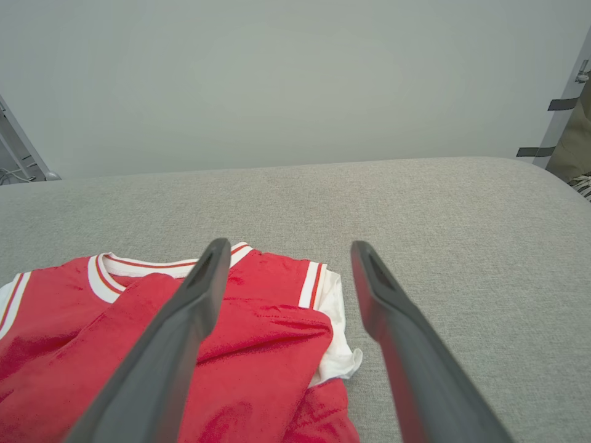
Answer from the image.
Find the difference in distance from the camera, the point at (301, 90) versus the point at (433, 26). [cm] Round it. 9 cm.
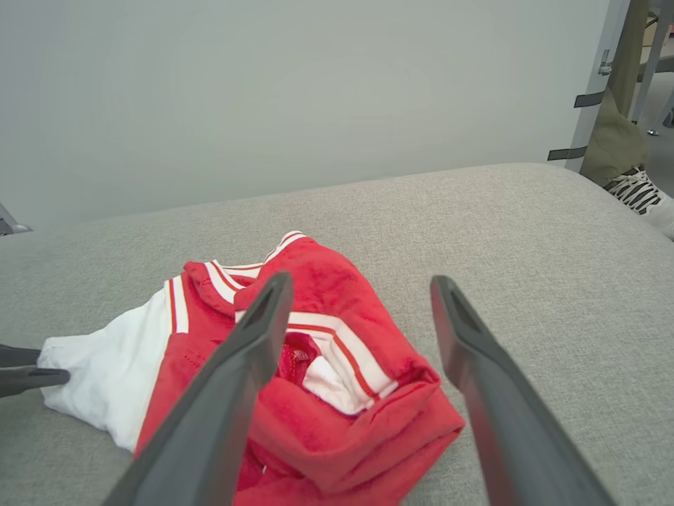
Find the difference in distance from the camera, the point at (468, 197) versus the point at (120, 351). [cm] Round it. 13 cm.
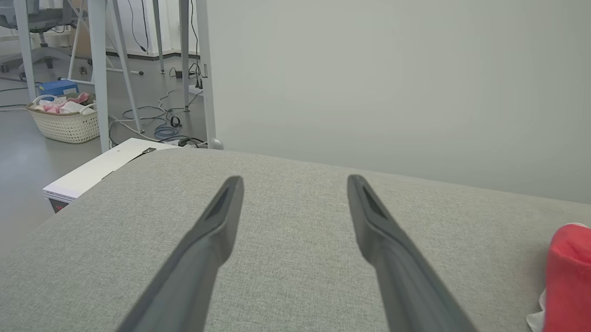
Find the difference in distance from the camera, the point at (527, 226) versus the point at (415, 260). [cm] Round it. 30 cm.
